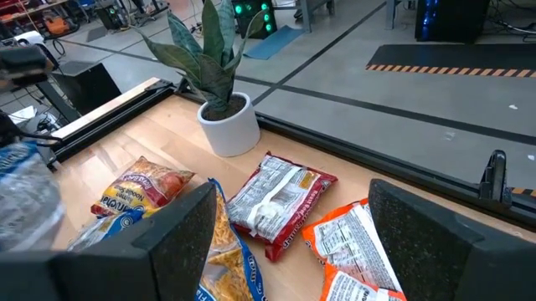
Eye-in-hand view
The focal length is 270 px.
From what the wrist cam shows, up or down to be dead-on the orange packet at (352, 243)? Reply in plain English.
To be aimed dead at the orange packet at (352, 243), I should move in my camera view down.
left or right of the gripper, the orange packet at (352, 243)? Reply in plain English.
Measured against the claw, the orange packet at (352, 243) lies right.
From the tips of the fingers, how far forward along the approach axis is the red-and-silver packet at (276, 201)? Reply in plain English.
The fingertips would draw level with the red-and-silver packet at (276, 201) after a forward move of 19.8 cm.
The orange packet at (352, 243): still ahead of the fingertips after they advance 5 cm in the direction they face? Write 1 for yes and 0 for no.
1
